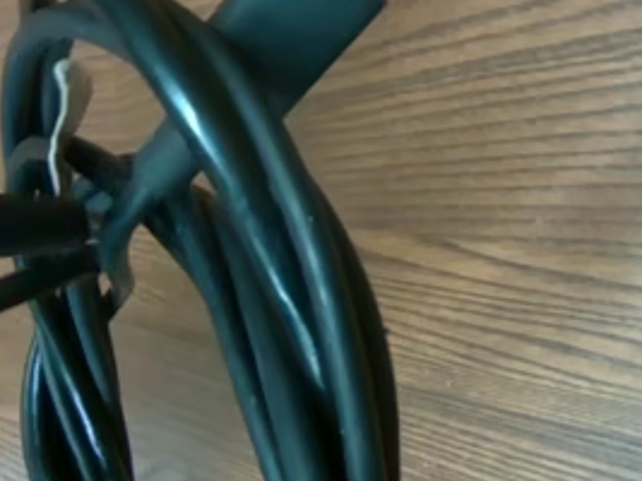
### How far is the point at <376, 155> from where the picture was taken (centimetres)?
39.3 centimetres

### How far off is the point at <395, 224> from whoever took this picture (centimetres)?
38.4 centimetres

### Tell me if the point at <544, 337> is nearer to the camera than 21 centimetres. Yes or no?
no

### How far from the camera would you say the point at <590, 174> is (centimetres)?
32.2 centimetres

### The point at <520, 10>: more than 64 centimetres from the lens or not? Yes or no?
no

